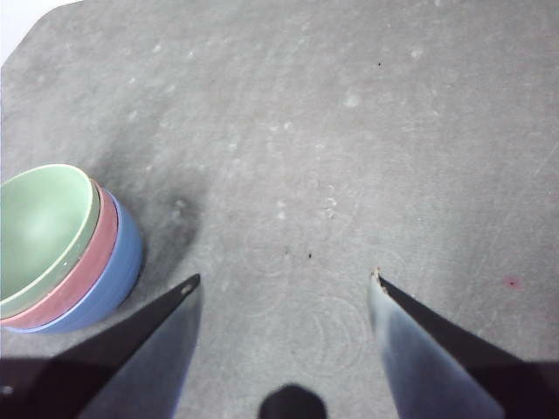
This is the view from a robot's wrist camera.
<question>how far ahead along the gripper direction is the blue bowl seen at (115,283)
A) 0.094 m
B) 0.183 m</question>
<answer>B) 0.183 m</answer>
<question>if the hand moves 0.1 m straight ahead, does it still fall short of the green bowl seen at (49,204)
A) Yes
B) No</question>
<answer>A) Yes</answer>
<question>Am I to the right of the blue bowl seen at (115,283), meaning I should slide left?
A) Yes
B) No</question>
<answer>A) Yes</answer>
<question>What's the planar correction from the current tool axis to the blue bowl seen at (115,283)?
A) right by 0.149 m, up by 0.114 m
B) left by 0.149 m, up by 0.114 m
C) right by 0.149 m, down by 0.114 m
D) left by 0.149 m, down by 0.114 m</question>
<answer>D) left by 0.149 m, down by 0.114 m</answer>
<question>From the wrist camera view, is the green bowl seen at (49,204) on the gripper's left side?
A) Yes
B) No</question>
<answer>A) Yes</answer>
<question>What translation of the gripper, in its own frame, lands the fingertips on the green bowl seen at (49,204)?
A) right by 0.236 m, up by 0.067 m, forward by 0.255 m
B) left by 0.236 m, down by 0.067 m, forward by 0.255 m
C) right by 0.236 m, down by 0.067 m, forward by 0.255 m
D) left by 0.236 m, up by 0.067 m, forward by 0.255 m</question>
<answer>B) left by 0.236 m, down by 0.067 m, forward by 0.255 m</answer>
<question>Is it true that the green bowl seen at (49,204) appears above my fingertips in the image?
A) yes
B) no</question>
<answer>A) yes</answer>
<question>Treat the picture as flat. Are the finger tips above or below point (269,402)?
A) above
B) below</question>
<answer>A) above</answer>
